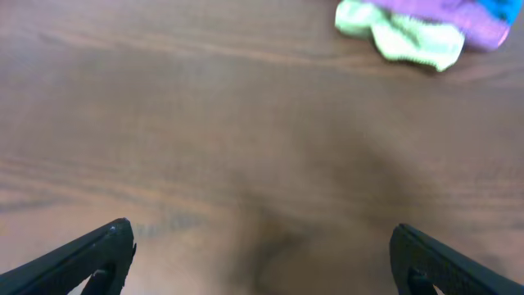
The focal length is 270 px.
Pushing it toward the image centre, which direction does the purple cloth at pixel (x=485, y=29) go: right or left?
Left.

If the photo were mistakenly rotated 180 degrees and then flipped left-to-right, which side of centre would the purple cloth at pixel (x=485, y=29) be on, right or left?
Right.

